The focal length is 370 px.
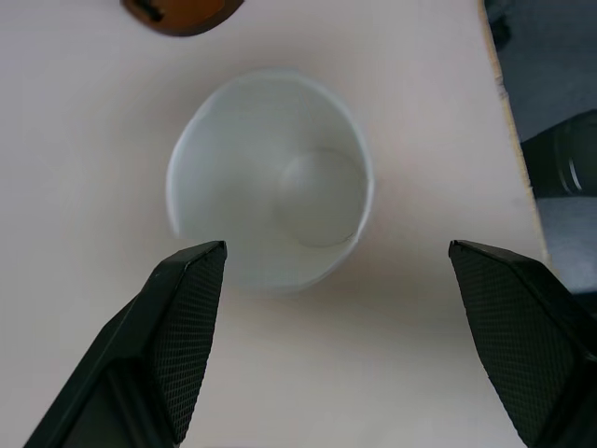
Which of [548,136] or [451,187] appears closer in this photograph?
[451,187]

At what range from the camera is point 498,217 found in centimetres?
17.8

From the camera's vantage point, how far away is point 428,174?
0.187 metres

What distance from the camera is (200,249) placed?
0.309ft

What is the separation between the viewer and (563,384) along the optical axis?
0.198 ft

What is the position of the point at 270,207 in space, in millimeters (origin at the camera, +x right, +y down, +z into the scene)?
(-15, -9, 196)

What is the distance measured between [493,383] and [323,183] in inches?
5.39

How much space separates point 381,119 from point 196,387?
16.0cm

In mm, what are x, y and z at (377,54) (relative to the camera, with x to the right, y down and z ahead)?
(42, -90, 192)

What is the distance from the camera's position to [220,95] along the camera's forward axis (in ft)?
0.425

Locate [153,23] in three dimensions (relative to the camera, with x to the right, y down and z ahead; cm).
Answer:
(-8.9, -12.4, 22.3)

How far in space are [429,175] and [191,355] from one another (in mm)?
152

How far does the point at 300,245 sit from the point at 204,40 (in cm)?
13.7

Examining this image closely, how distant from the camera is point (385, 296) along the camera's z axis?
0.190m

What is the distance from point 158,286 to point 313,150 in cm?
14.3

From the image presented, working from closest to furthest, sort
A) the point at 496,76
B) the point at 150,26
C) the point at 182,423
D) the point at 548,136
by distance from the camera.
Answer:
the point at 182,423 → the point at 496,76 → the point at 150,26 → the point at 548,136

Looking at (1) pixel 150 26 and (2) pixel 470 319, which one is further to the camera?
(1) pixel 150 26

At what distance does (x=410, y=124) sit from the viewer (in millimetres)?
189

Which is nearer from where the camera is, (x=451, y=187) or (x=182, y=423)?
(x=182, y=423)

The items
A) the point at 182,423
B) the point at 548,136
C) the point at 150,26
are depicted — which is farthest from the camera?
the point at 548,136

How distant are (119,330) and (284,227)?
143mm

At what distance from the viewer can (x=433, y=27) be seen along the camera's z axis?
18.4cm

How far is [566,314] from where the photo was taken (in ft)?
0.208
